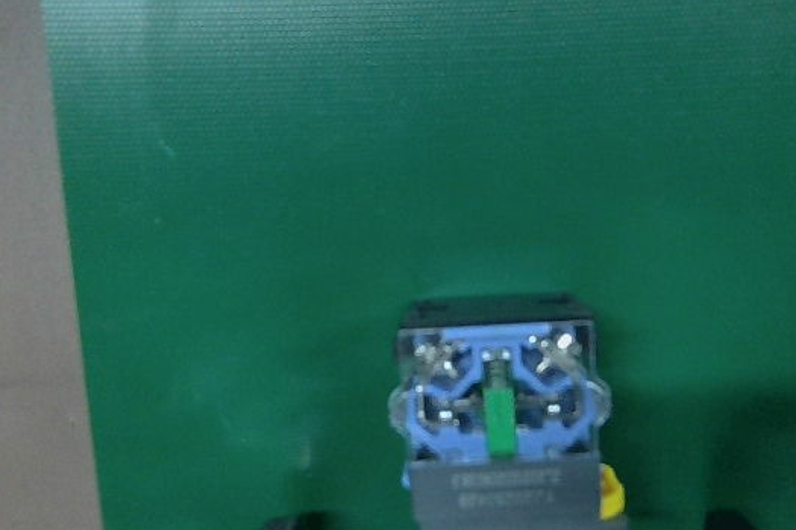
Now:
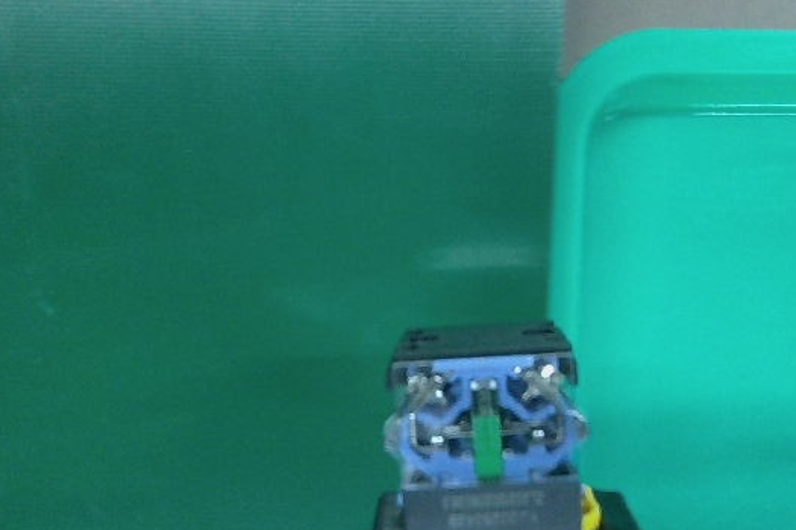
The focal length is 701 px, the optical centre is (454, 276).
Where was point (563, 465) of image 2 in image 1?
moved
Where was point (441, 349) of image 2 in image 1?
moved
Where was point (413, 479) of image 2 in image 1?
moved
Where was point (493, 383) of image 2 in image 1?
moved
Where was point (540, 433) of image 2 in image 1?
moved
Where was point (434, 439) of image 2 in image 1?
moved
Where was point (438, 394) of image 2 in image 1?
moved
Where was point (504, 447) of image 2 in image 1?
moved
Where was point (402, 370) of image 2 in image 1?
moved
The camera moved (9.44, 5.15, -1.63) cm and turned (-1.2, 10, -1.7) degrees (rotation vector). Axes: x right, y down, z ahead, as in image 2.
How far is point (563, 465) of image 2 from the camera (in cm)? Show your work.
Same point in image 1: it moved, so can't triangulate
Estimated depth ≈ 14.4 cm
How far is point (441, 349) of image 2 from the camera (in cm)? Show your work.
Same point in image 1: it moved, so can't triangulate
Estimated depth ≈ 15.0 cm
